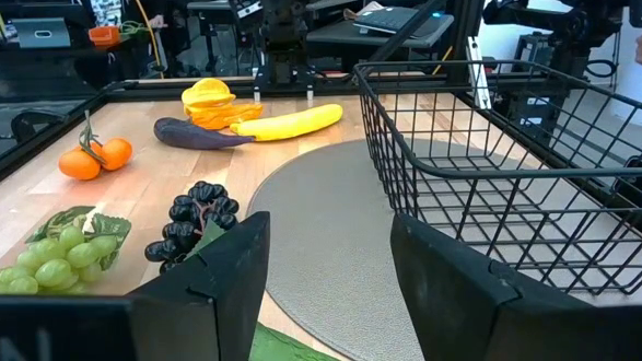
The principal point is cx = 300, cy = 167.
Where would the banana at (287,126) be in the camera's coordinate system (x right, y down, z forward)? Give x, y, z in millimetres.
-20, -63, 531

Assuming camera axes x right, y down, z forward, what's the position vector of the eggplant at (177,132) with respect to the gripper fingertips, in millimetres?
-188, -70, 402

